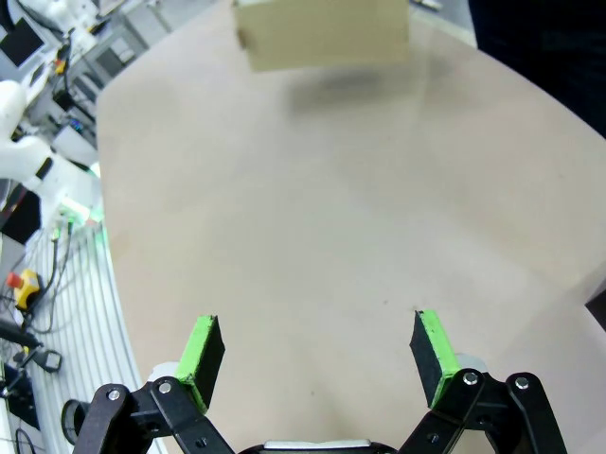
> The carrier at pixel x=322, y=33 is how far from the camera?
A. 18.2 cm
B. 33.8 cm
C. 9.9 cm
B.
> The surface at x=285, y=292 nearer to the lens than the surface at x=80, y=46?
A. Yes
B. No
A.
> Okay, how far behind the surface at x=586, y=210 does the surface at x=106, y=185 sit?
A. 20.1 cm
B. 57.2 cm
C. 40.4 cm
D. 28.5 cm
D.
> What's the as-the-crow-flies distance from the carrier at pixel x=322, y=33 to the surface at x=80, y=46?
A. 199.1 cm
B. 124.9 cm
A.
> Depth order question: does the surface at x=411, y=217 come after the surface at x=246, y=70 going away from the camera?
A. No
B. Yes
A.
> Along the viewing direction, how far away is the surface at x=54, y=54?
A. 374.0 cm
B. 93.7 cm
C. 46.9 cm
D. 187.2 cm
D.
